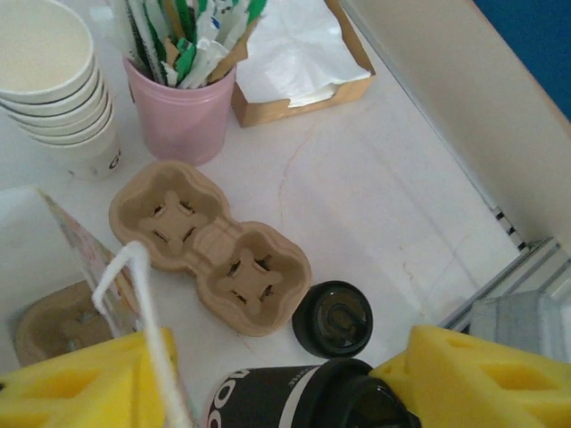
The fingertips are 33.4 centimeters off the work surface.
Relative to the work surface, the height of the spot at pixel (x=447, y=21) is 8.1 centimeters.
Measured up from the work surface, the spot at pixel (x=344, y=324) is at 4.4 centimeters.
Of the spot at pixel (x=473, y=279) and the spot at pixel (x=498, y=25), the spot at pixel (x=498, y=25) is higher.
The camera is 43.0 centimeters above the work surface.
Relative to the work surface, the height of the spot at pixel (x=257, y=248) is 5.2 centimeters.
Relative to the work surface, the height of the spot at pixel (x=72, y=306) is 4.6 centimeters.
